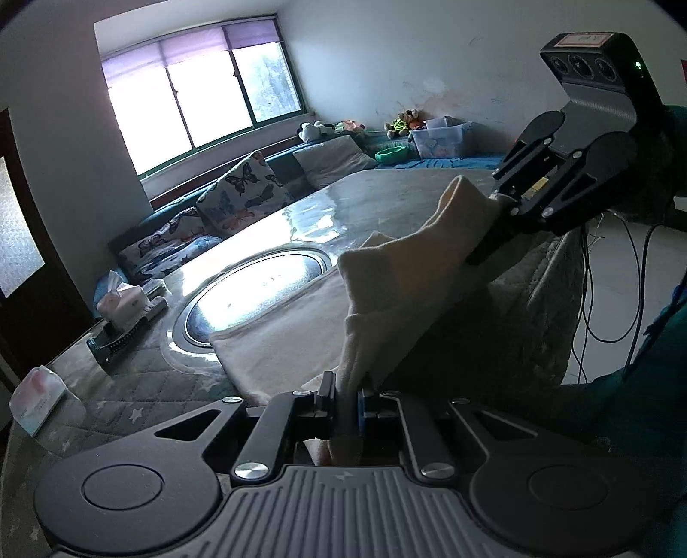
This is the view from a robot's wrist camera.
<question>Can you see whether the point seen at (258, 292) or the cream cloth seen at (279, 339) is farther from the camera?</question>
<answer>the point seen at (258, 292)</answer>
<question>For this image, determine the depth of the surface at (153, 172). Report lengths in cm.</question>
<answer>approx. 233.8 centimeters</answer>
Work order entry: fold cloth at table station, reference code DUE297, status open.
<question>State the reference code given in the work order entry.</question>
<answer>DUE297</answer>
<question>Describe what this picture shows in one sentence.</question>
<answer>Two black grippers hold a pale cloth over a table in a room with a cushioned sofa beneath a bright window.</answer>
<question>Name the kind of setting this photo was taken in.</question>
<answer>Indoors, in a home's living area</answer>
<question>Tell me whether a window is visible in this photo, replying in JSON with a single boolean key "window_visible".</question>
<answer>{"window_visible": true}</answer>
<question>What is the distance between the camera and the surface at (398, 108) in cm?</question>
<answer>approx. 240.1 centimeters</answer>
